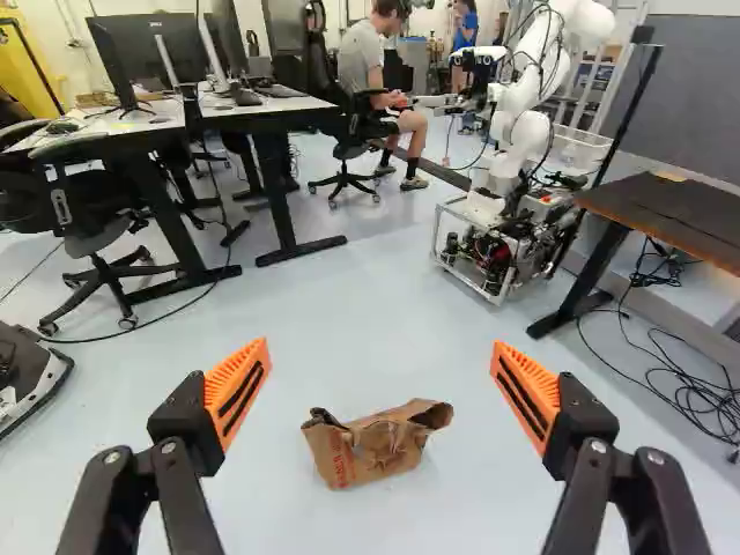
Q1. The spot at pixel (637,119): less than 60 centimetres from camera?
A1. No

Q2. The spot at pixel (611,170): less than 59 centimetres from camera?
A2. No

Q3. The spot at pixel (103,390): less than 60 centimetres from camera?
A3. No

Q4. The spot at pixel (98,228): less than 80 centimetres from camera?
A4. No

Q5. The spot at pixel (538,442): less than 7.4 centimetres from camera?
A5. No

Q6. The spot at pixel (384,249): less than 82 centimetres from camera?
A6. No

